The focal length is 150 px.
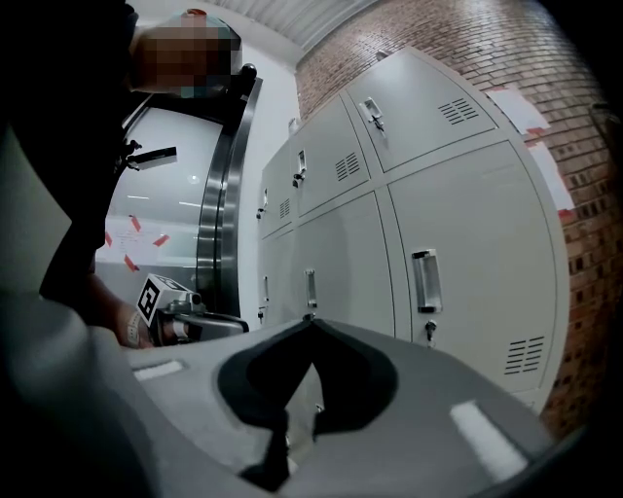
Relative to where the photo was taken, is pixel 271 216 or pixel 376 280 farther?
pixel 271 216

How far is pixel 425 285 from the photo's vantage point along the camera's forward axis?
21.3 centimetres

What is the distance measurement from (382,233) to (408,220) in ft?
0.189

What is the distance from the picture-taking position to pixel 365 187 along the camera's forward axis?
1.027 feet

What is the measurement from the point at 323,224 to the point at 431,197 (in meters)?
0.262

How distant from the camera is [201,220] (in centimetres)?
71.5

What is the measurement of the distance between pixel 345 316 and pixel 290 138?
2.472 feet

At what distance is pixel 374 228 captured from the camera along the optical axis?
0.294 metres

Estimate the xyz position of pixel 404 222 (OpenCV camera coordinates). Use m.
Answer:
(0.173, -0.050, 0.249)

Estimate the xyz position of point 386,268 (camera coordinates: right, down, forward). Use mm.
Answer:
(146, 39, 268)

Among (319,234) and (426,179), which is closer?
(426,179)

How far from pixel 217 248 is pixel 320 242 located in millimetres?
562

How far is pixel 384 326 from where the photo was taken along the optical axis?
259 mm

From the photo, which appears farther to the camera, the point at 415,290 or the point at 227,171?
the point at 227,171

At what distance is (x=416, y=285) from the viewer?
226 millimetres

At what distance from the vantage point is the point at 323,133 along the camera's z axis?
43.1 cm

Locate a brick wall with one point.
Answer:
(585,146)

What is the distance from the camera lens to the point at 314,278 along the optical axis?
41.0cm
